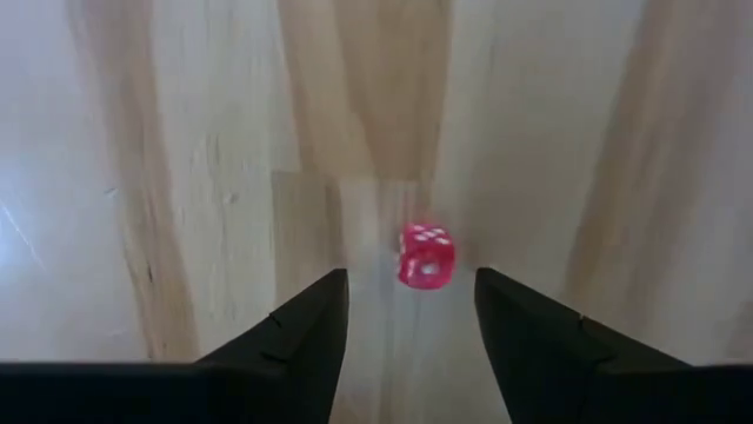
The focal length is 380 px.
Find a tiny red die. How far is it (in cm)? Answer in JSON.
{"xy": [426, 256], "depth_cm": 10.6}
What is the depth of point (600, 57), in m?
0.090
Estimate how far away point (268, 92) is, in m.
0.092
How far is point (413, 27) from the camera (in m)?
0.087
